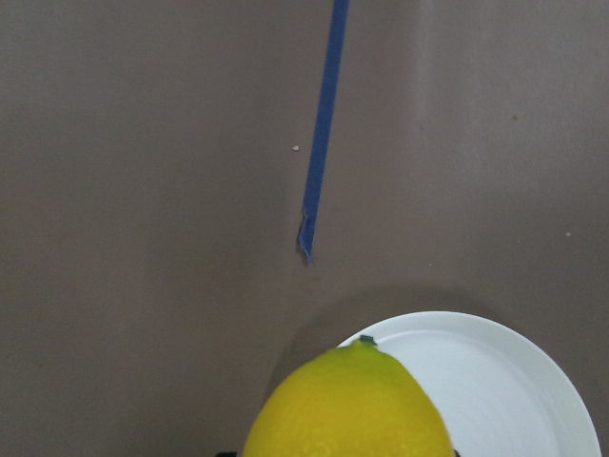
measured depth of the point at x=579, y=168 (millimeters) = 280
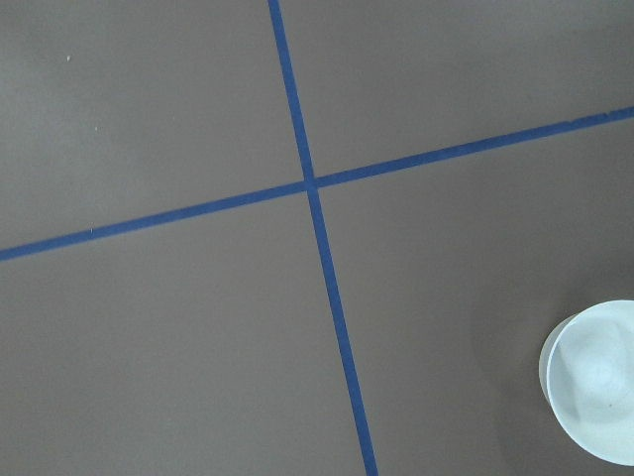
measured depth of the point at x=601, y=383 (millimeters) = 377
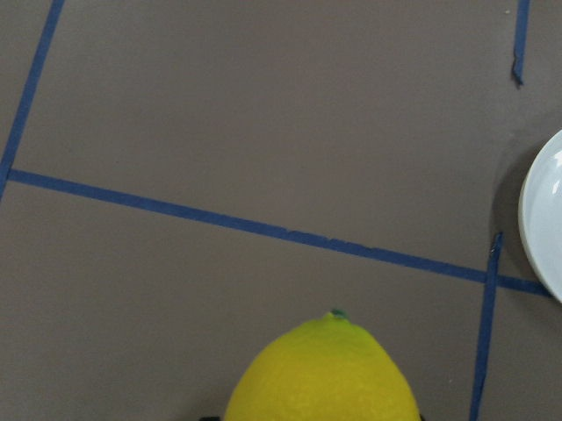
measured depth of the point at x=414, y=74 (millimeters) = 353
